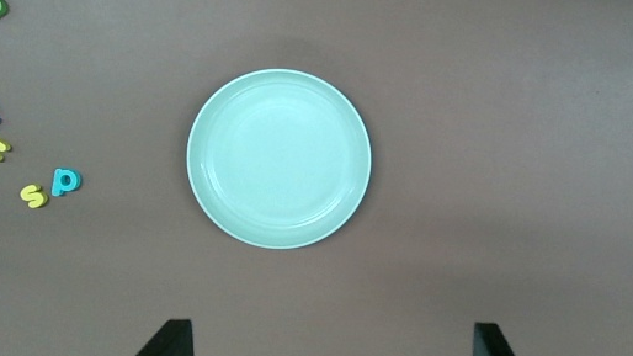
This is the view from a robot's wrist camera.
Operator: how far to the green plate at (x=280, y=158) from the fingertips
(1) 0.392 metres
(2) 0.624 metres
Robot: (1) 0.392 metres
